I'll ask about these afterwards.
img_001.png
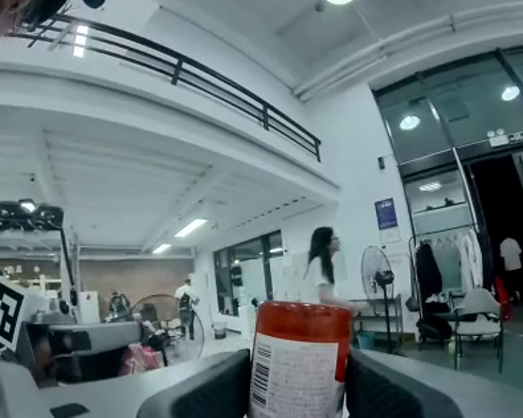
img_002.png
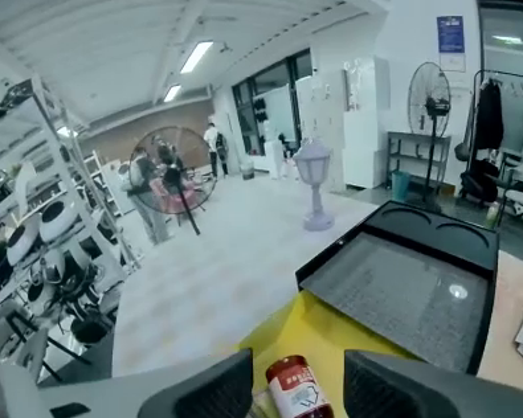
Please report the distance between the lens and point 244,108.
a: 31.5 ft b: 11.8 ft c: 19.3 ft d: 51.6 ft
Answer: c: 19.3 ft
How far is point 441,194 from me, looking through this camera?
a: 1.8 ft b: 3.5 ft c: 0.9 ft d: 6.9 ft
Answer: d: 6.9 ft
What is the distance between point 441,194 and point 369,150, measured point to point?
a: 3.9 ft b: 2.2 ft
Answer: a: 3.9 ft
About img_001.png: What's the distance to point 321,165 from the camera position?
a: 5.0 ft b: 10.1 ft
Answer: b: 10.1 ft
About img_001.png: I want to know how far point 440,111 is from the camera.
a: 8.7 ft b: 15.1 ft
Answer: a: 8.7 ft
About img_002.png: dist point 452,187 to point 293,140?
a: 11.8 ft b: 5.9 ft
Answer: a: 11.8 ft
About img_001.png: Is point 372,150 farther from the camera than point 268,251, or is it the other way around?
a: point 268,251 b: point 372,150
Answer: a: point 268,251
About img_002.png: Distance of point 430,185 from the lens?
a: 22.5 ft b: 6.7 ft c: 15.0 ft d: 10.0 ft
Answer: b: 6.7 ft
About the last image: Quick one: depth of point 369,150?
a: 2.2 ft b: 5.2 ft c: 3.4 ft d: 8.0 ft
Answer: d: 8.0 ft
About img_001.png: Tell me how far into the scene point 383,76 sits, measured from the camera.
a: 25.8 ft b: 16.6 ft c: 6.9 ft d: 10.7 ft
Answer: d: 10.7 ft
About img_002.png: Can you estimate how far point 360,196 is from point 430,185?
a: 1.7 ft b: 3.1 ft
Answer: b: 3.1 ft
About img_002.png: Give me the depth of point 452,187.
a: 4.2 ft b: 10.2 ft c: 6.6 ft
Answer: c: 6.6 ft
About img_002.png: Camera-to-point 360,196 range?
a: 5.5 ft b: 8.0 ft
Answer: b: 8.0 ft
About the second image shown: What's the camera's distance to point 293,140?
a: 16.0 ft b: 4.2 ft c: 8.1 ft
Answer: a: 16.0 ft
